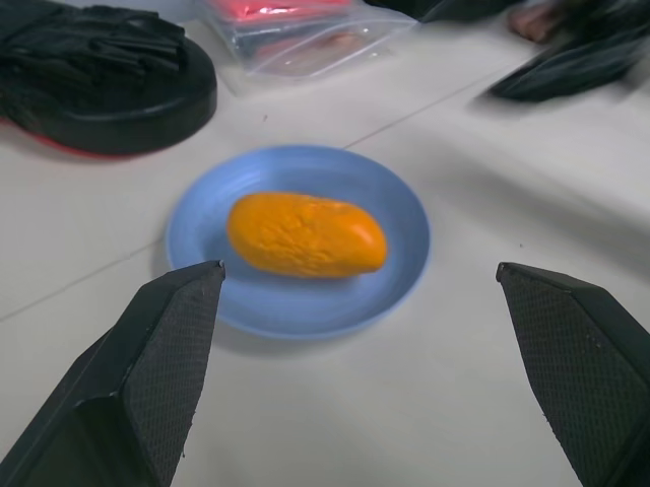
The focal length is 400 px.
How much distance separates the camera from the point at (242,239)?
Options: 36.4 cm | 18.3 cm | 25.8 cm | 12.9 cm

25.8 cm

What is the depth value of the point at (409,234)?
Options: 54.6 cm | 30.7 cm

30.7 cm

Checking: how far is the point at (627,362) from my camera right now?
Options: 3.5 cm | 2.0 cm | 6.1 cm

6.1 cm

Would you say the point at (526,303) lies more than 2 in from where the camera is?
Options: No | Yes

Yes

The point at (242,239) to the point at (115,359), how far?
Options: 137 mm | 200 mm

200 mm

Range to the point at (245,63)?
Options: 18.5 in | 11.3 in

18.5 in

